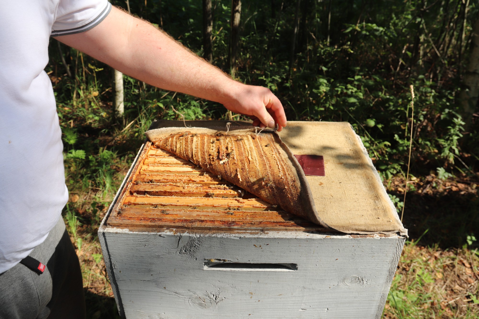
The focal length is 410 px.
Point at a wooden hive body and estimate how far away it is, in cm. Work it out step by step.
Location: (232, 252)
Edges: (101, 225), (388, 285)
Size in pixels = sqrt((388 - 101)**2 + (285 - 225)**2) = 293 px
True size ~ 49.0 cm
Depth = focal length * true size / size in pixels = 410 * 49.0 / 293 = 68.6 cm
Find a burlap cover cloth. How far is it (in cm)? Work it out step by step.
Location: (342, 178)
Edges: (158, 120), (405, 230)
Size in pixels = sqrt((405 - 158)**2 + (230 - 120)**2) = 270 px
True size ~ 49.9 cm
Depth = focal length * true size / size in pixels = 410 * 49.9 / 270 = 75.8 cm
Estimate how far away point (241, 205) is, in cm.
70.6
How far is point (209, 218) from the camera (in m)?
0.670
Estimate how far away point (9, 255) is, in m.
0.588
